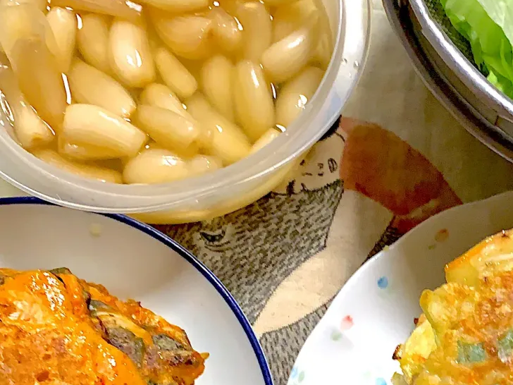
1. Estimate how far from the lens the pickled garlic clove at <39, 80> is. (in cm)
About 39.1cm.
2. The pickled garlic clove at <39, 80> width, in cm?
About 1.4cm.
